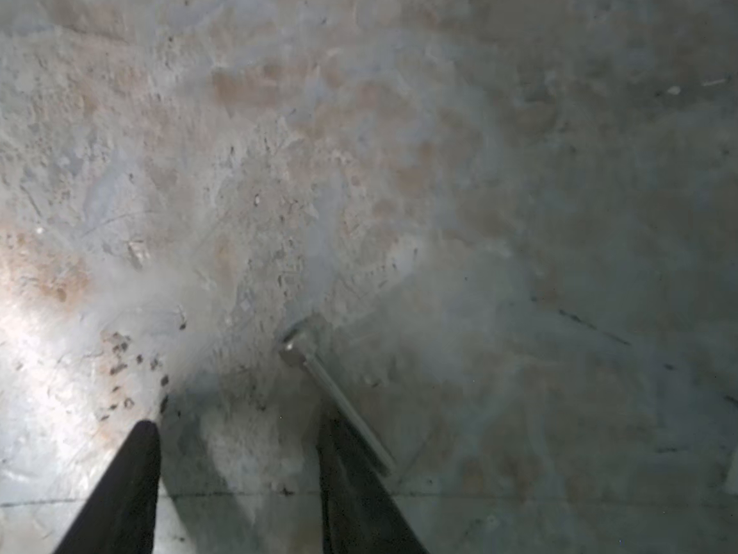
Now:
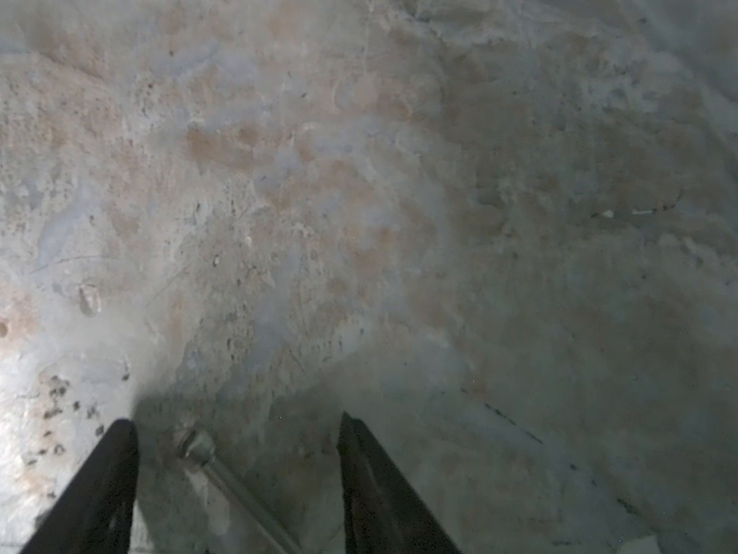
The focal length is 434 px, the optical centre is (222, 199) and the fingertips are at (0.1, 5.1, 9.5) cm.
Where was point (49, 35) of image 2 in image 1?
[68, 8]
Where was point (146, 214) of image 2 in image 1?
[182, 164]
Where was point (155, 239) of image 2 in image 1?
[194, 187]
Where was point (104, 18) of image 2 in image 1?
out of view
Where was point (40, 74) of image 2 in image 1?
[65, 46]
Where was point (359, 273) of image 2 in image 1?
[405, 192]
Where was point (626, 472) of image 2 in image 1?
[733, 367]
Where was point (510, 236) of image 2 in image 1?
[564, 131]
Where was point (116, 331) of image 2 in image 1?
[167, 282]
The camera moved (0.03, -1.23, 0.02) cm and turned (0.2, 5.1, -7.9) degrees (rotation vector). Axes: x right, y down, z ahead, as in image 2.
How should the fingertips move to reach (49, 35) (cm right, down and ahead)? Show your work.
Same point in image 1: (68, 8)
Lens distortion: small
Corrected for the turn = (68, 8) rotated by (-0.2, -5.1, 7.9) degrees = (52, -19)
Shift in y = -19 - 35 = -54 px
Pixels from centre = -19 - 199 = -218 px
Depth = (focal length · move down - pixels from centre · move ahead) / shift = (434 · (-1.23) - (-218) · 0.02) / (-54) = (-533.82 - (-4.36)) / (-54) = -529.46 / (-54) = 9.8 cm
Right of the camera ≈ -3.9 cm
Down from the camera ≈ -3.5 cm
From the fingertips = (right, down, depth) - fingertips = (-3.9, -3.5, 9.8) - (0.1, 5.1, 9.5) = (-4.0, -8.6, 0.3) cm
Between the fingers? no
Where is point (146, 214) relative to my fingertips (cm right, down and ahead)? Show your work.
Same point in image 1: (182, 164)
Lens distortion: small
Corrected for the turn = (182, 164) rotated by (-0.2, -5.1, 7.9) degrees = (148, 157)
Shift in y = 157 - 214 = -57 px
Pixels from centre = 157 - 199 = -42 px
Depth = (focal length · move down - pixels from centre · move ahead) / shift = (434 · (-1.23) - (-42) · 0.02) / (-57) = (-533.82 - (-0.84)) / (-57) = -532.98 / (-57) = 9.4 cm
Right of the camera = (x - centre x) · depth / focal length = (146 - 222) · 9.4 / 434 = -1.6 cm
Down from the camera = (y - centre y) · depth / focal length = (214 - 199) · 9.4 / 434 = 0.3 cm
From the fingertips = (right, down, depth) - fingertips = (-1.6, 0.3, 9.4) - (0.1, 5.1, 9.5) = (-1.7, -4.8, -0.1) cm
Between the fingers? no
